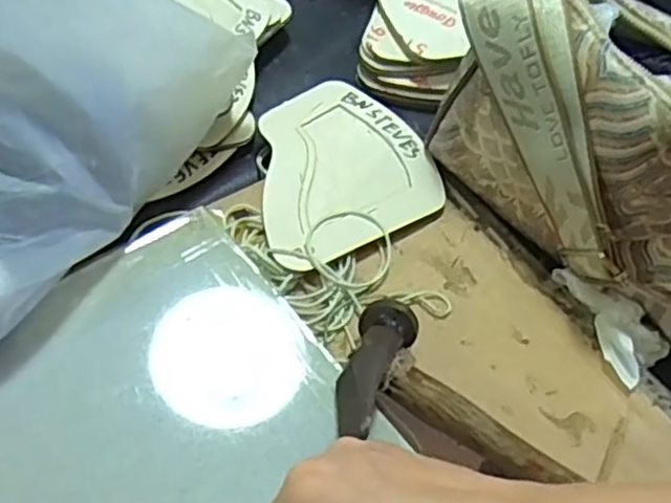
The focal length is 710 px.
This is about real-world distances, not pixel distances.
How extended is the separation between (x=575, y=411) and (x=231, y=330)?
0.185m

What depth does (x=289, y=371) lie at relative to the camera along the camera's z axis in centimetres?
34.0

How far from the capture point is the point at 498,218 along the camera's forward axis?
43.8 cm

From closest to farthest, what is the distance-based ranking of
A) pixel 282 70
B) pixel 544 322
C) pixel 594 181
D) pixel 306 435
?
pixel 306 435 < pixel 594 181 < pixel 544 322 < pixel 282 70

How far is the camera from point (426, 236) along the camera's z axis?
1.388ft

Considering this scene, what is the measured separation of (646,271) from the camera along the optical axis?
389 millimetres

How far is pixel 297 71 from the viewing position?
511 millimetres

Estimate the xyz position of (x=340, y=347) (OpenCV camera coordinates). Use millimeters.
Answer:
(2, 51, 374)

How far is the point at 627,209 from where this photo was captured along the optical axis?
365mm

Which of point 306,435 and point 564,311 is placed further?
point 564,311

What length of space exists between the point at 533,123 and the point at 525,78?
0.078ft

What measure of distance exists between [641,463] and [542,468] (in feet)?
0.227

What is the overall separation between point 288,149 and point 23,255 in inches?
6.92

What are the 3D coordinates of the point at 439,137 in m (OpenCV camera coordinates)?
(0.064, -0.069, 0.431)

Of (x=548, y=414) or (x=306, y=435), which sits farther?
(x=548, y=414)

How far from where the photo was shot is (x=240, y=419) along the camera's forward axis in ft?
1.065

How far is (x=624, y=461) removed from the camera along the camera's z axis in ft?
1.183

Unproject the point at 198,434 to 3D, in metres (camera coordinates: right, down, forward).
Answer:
(-0.061, 0.082, 0.317)

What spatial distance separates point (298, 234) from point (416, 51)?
0.168 m

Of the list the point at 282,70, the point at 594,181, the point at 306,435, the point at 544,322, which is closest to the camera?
the point at 306,435

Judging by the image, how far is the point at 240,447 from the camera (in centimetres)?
31.7

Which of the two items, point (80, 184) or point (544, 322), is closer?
point (80, 184)

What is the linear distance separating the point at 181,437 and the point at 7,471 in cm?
7.2
